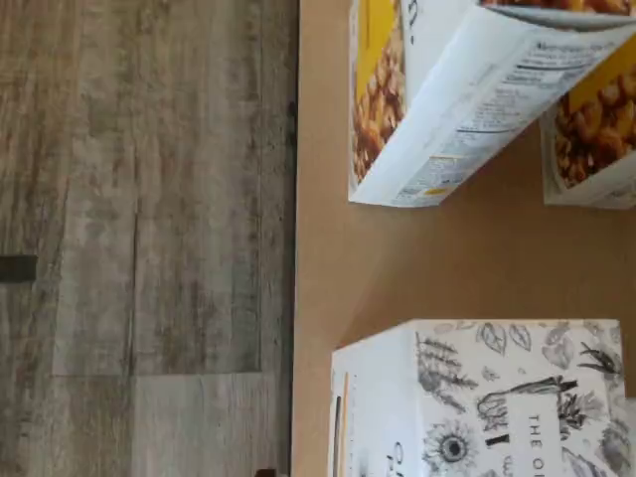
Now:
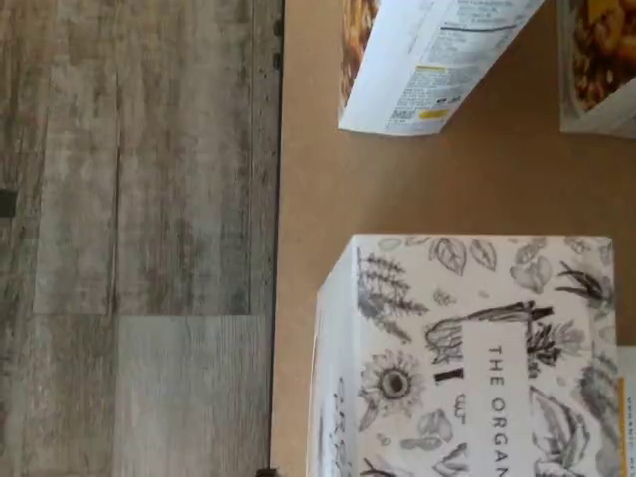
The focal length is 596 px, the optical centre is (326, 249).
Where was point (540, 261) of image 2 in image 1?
[565, 342]
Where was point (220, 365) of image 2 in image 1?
[232, 422]
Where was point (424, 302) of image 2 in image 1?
[474, 378]
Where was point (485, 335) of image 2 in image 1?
[525, 405]
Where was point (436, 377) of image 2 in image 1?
[487, 442]
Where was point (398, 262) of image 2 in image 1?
[451, 344]
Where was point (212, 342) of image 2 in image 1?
[224, 399]
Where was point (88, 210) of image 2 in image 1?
[107, 274]
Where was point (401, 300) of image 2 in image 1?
[455, 377]
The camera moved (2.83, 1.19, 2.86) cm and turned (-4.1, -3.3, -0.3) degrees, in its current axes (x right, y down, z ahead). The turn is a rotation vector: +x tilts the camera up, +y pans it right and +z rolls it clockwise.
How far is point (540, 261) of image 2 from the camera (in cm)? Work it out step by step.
In image 1: (565, 342)
Lens distortion: small
Corrected for the turn = (565, 342) rotated by (4.1, 3.3, 0.3) degrees = (603, 302)
Disparity in x = 603 - 540 = 63 px
Pixels from centre = 603 - 326 = 277 px
Depth = (focal length * move right - pixels from centre * move ahead) / disparity = (596 * 2.83 - 277 * 2.86) / 63 = (1686.68 - 792.22) / 63 = 894.46 / 63 = 14.2 cm
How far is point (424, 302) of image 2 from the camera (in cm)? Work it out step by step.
In image 1: (474, 378)
Lens distortion: small
Corrected for the turn = (474, 378) rotated by (4.1, 3.3, 0.3) degrees = (508, 337)
Disparity in x = 508 - 424 = 84 px
Pixels from centre = 508 - 326 = 182 px
Depth = (focal length * move right - pixels from centre * move ahead) / disparity = (596 * 2.83 - 182 * 2.86) / 84 = (1686.68 - 520.52) / 84 = 1166.16 / 84 = 13.9 cm
